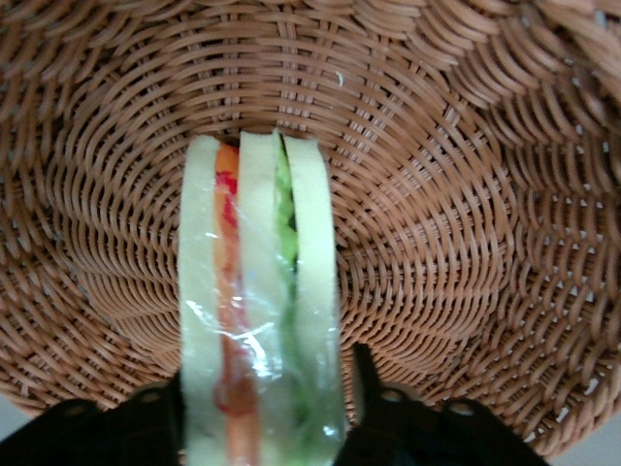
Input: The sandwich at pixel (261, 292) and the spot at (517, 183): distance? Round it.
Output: around 11 cm
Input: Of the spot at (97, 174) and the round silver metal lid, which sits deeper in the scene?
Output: not visible
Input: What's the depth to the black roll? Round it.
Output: can't see any black roll
